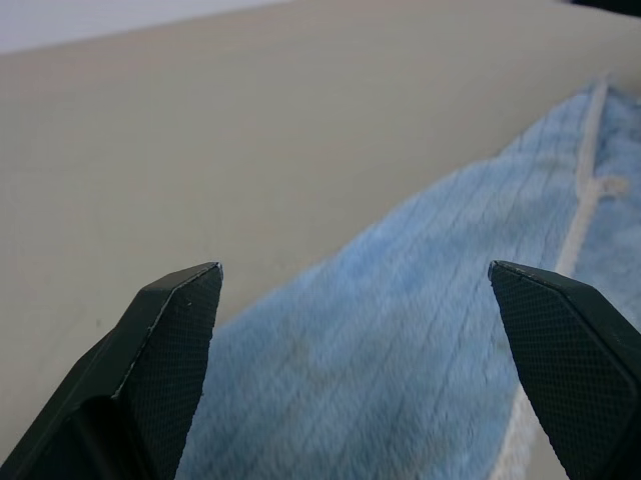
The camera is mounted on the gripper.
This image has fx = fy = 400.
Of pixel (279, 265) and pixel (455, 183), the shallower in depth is pixel (279, 265).
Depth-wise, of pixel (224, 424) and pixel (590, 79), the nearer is pixel (224, 424).
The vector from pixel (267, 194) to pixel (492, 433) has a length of 179 millimetres.
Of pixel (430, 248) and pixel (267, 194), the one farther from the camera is pixel (267, 194).
